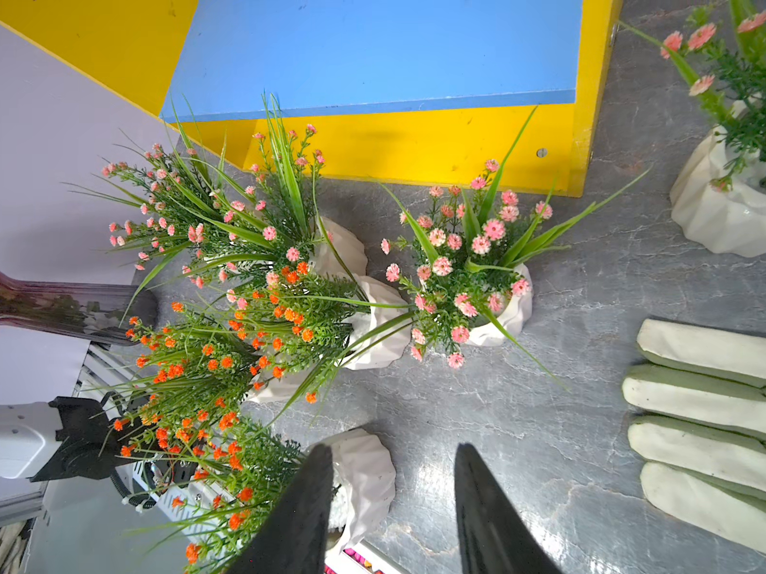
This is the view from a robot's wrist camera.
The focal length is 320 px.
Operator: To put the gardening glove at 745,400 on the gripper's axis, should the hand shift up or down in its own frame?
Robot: Move the gripper down.
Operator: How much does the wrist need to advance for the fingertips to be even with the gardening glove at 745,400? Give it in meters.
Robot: Looks like 0.108 m.
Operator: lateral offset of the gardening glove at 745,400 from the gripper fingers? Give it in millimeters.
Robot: Should be 249 mm right.
